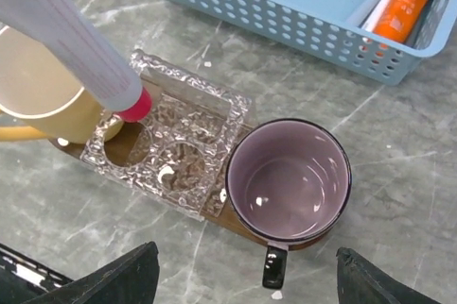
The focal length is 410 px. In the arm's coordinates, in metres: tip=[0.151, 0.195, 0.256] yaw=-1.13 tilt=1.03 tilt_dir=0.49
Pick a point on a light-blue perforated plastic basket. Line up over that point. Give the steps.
Light-blue perforated plastic basket: at (245, 2)
Spot straight below the gripper: (268, 261)
Gap right in the picture ≈ -0.022 m
Gap up in the picture ≈ 0.232 m
Picture right, in the arm's axes = (cos(yaw), sin(yaw)) = (cos(-1.13), sin(-1.13)) = (0.427, -0.904)
Picture up, in the arm's axes = (-sin(yaw), cos(yaw)) = (0.904, 0.427)
Move = gap right × picture right + gap up × picture up = -0.022 × (0.427, -0.904) + 0.232 × (0.904, 0.427) = (0.200, 0.119) m
Target = tip + move = (0.151, 0.195) + (0.200, 0.119) = (0.351, 0.314) m
Distance to move = √(0.200² + 0.119²) = 0.233 m
Lined up before moving (within 0.02 m)? 0.233 ≥ 0.02, so no
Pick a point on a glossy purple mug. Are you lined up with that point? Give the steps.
Glossy purple mug: at (287, 177)
Spot straight below the gripper: (268, 261)
Gap right in the picture ≈ 0.013 m
Gap up in the picture ≈ 0.075 m
Picture right, in the arm's axes = (cos(yaw), sin(yaw)) = (cos(-1.13), sin(-1.13)) = (0.427, -0.904)
Picture up, in the arm's axes = (-sin(yaw), cos(yaw)) = (0.904, 0.427)
Move = gap right × picture right + gap up × picture up = 0.013 × (0.427, -0.904) + 0.075 × (0.904, 0.427) = (0.073, 0.020) m
Target = tip + move = (0.151, 0.195) + (0.073, 0.020) = (0.224, 0.215) m
Distance to move = √(0.073² + 0.020²) = 0.076 m
Lined up (within 0.02 m)? 0.076 ≥ 0.02, so no
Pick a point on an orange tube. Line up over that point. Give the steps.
Orange tube: at (398, 19)
Spot straight below the gripper: (268, 261)
Gap right in the picture ≈ 0.121 m
Gap up in the picture ≈ 0.230 m
Picture right, in the arm's axes = (cos(yaw), sin(yaw)) = (cos(-1.13), sin(-1.13)) = (0.427, -0.904)
Picture up, in the arm's axes = (-sin(yaw), cos(yaw)) = (0.904, 0.427)
Move = gap right × picture right + gap up × picture up = 0.121 × (0.427, -0.904) + 0.230 × (0.904, 0.427) = (0.260, -0.011) m
Target = tip + move = (0.151, 0.195) + (0.260, -0.011) = (0.411, 0.184) m
Distance to move = √(0.260² + (-0.011)²) = 0.260 m
Lined up before moving (within 0.02 m)? 0.260 ≥ 0.02, so no
